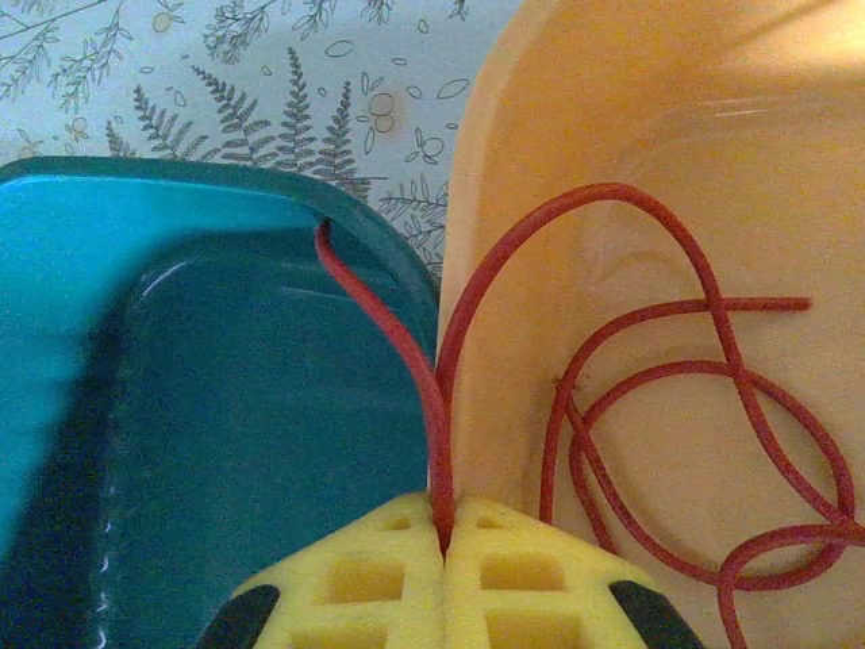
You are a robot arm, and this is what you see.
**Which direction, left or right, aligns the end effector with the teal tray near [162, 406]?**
Left.

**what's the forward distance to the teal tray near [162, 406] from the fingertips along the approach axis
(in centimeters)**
Approx. 9.5 cm.

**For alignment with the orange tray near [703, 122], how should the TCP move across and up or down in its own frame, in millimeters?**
Right 67 mm, up 62 mm.

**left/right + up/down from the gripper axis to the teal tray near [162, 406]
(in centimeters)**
Left 10.2 cm, down 3.9 cm.

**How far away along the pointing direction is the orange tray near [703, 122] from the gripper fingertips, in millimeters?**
Approx. 73 mm.

